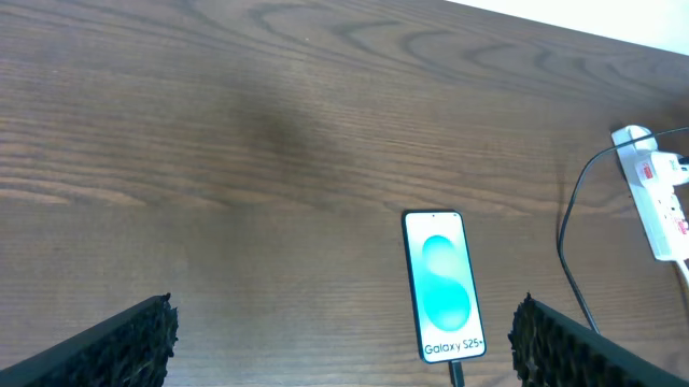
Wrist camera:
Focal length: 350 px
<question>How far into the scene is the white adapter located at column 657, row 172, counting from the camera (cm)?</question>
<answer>Around 47.9 cm.</answer>
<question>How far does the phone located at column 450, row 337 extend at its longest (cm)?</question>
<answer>Roughly 15.8 cm at its longest.</answer>
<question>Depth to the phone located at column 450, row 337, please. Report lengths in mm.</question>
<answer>About 360 mm from the camera.</answer>
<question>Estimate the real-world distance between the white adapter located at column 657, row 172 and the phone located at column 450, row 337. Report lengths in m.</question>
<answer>I'd say 0.386 m.</answer>
